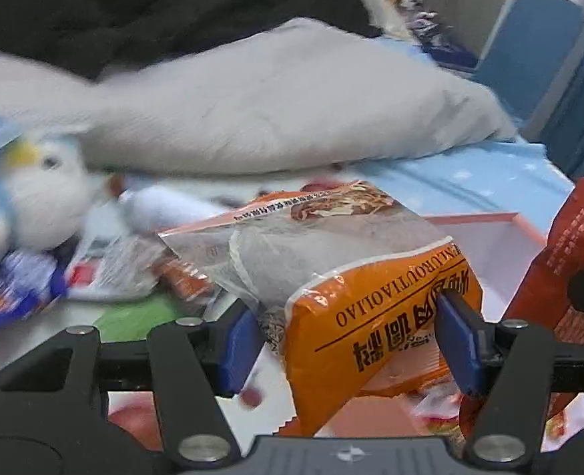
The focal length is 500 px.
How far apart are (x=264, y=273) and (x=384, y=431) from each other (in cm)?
27.2

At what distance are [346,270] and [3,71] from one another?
69.2 cm

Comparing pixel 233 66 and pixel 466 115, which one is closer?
pixel 233 66

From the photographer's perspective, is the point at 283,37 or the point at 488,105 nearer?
the point at 283,37

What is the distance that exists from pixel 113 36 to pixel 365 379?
0.691 m

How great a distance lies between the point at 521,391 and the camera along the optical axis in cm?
7.4

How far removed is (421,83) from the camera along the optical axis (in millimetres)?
899

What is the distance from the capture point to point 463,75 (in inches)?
77.91

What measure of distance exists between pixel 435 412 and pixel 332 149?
1.395ft

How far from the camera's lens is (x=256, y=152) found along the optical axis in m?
0.690

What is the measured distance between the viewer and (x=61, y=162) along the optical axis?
0.489 m

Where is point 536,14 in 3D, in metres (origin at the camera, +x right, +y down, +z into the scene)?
(0.974, -0.886, 1.685)

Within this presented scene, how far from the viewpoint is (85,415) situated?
2.69 inches

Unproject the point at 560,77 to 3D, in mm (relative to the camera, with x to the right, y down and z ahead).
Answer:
(1393, -820, 2239)

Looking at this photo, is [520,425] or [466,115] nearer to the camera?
[520,425]

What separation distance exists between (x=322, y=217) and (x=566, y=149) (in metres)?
2.733

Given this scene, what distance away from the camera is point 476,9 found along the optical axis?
195.1 cm

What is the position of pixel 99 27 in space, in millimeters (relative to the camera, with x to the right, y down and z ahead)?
(-315, -321, 701)

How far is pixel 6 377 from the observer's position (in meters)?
0.080

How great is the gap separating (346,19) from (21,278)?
1.293 metres

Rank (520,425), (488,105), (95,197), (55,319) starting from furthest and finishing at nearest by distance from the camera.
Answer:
1. (488,105)
2. (95,197)
3. (55,319)
4. (520,425)

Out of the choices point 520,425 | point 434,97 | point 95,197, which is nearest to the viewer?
point 520,425

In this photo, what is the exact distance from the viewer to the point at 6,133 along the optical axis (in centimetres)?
42.5
